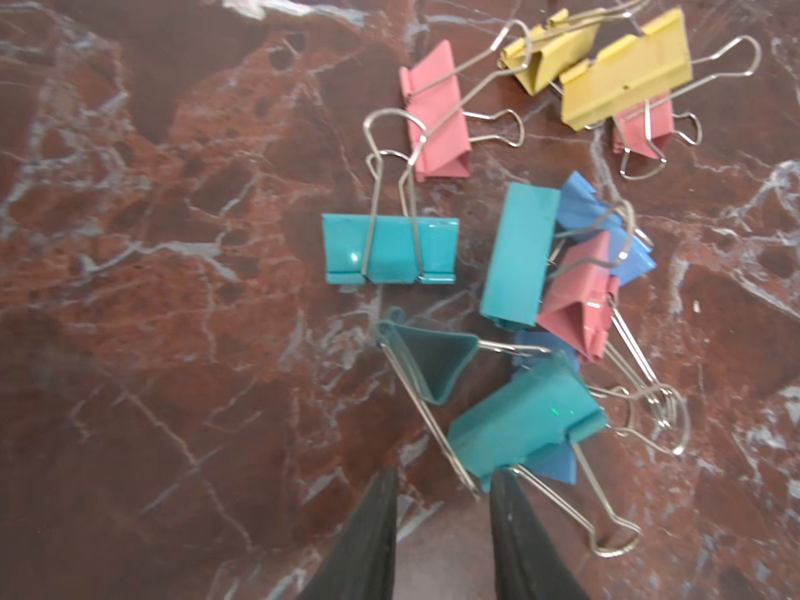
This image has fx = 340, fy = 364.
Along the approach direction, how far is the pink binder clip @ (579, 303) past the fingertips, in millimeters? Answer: 45 millimeters
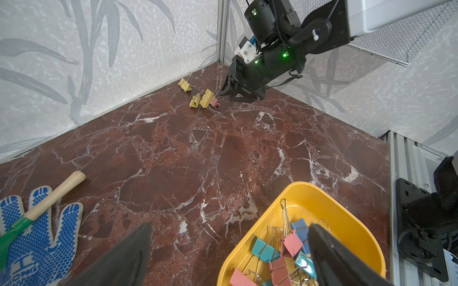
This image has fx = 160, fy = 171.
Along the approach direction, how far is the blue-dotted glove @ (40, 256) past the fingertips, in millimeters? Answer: 78 millimeters
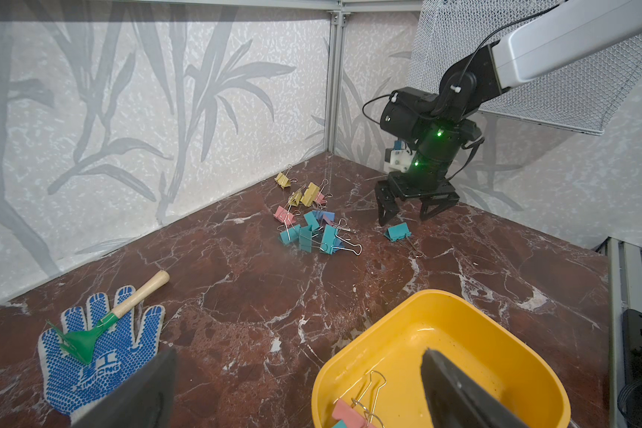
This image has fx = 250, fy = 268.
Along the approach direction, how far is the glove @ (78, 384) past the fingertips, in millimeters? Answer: 129 millimeters
